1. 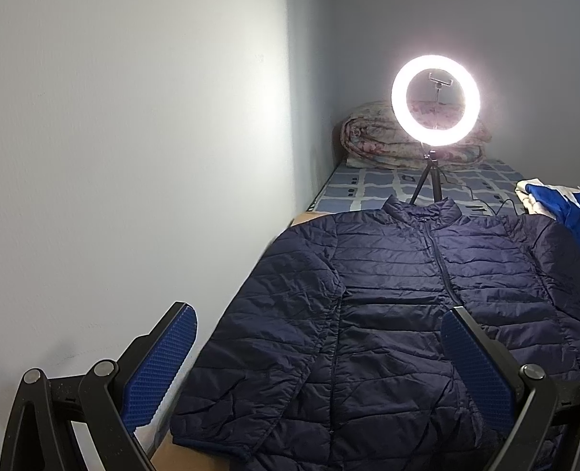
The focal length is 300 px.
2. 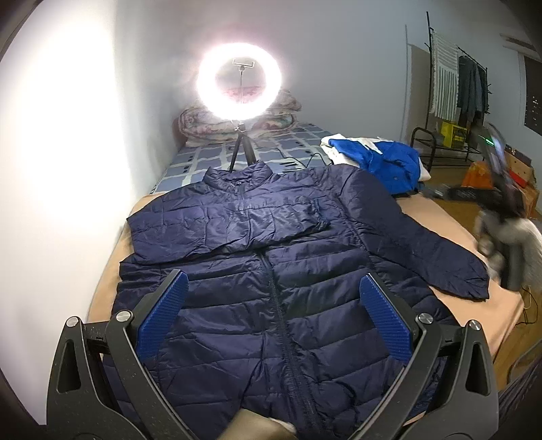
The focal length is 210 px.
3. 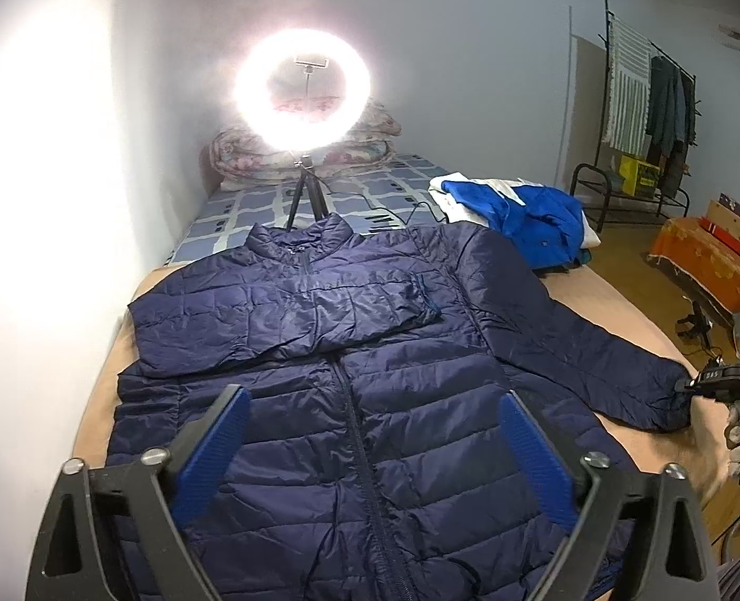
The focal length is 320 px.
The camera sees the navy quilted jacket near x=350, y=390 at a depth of 36.8 cm.
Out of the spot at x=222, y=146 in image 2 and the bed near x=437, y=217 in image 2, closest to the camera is the bed near x=437, y=217 in image 2.
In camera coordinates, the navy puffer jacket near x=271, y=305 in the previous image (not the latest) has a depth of 31.2 cm.
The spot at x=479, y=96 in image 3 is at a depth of 154.8 cm.
